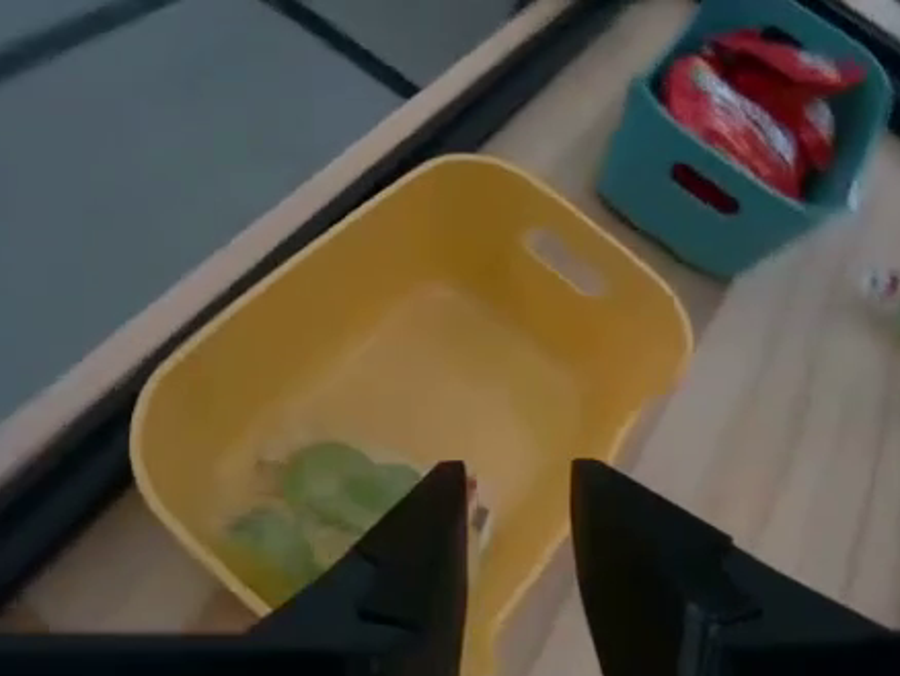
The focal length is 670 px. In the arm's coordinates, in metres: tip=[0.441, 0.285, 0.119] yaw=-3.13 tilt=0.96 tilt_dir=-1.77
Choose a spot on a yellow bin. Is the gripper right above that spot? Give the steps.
Yellow bin: pixel (465, 335)
Going straight down, the gripper lands at: (378, 632)
Offset right in the image ≈ 0.024 m
Offset up in the image ≈ 0.107 m
Image right, in the arm's axes = (cos(yaw), sin(yaw)) = (cos(-3.13), sin(-3.13)) = (-1.000, -0.012)
Image up, in the arm's axes = (-sin(yaw), cos(yaw)) = (0.012, -1.000)
Move = offset right × image right + offset up × image up = 0.024 × (-1.000, -0.012) + 0.107 × (0.012, -1.000) = (-0.023, -0.107) m
Goal = tip + move = (0.441, 0.285) + (-0.023, -0.107) = (0.418, 0.178) m
Distance to move = √((-0.023)² + (-0.107)²) = 0.109 m
Lined up (within 0.02 m)? 0.109 ≥ 0.02, so no
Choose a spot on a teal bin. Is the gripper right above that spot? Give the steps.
Teal bin: pixel (720, 239)
Going straight down, the gripper lands at: (378, 632)
Offset right in the image ≈ 0.133 m
Offset up in the image ≈ 0.164 m
Image right, in the arm's axes = (cos(yaw), sin(yaw)) = (cos(-3.13), sin(-3.13)) = (-1.000, -0.012)
Image up, in the arm's axes = (-sin(yaw), cos(yaw)) = (0.012, -1.000)
Move = offset right × image right + offset up × image up = 0.133 × (-1.000, -0.012) + 0.164 × (0.012, -1.000) = (-0.131, -0.166) m
Goal = tip + move = (0.441, 0.285) + (-0.131, -0.166) = (0.310, 0.119) m
Distance to move = √((-0.131)² + (-0.166)²) = 0.211 m
Lined up (within 0.02 m)? 0.211 ≥ 0.02, so no
